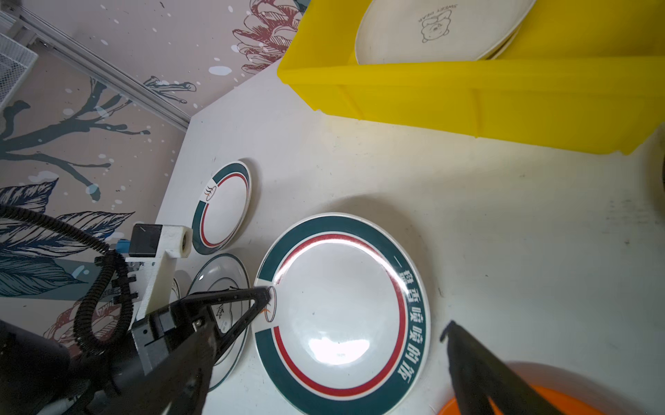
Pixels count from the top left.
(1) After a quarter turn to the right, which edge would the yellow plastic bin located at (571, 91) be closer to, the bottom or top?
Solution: bottom
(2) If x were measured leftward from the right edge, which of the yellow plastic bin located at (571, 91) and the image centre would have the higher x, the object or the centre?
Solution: the centre
